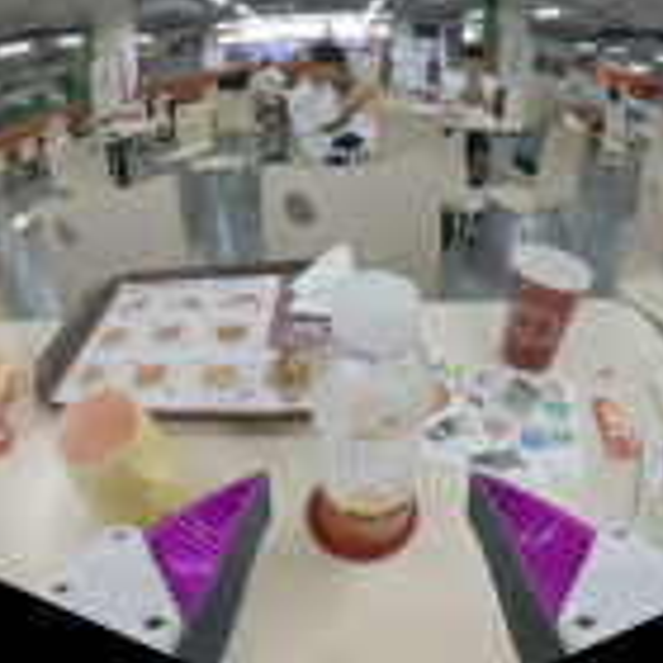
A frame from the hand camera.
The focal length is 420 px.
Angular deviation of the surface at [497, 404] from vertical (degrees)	88°
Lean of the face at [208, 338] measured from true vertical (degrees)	90°
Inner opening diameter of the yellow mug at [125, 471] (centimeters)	7.6 cm
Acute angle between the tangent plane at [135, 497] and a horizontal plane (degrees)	85°
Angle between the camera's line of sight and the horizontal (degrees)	38°
